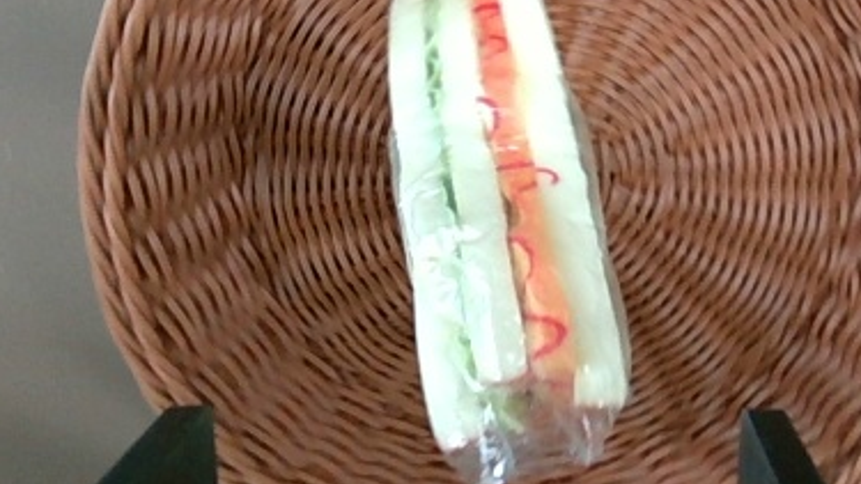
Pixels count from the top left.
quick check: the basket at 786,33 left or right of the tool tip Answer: Right, that's it.
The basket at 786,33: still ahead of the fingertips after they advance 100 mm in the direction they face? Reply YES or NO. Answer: YES.
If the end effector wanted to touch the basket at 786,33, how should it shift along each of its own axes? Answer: Shift 95 mm to the right, 64 mm up and 157 mm forward.
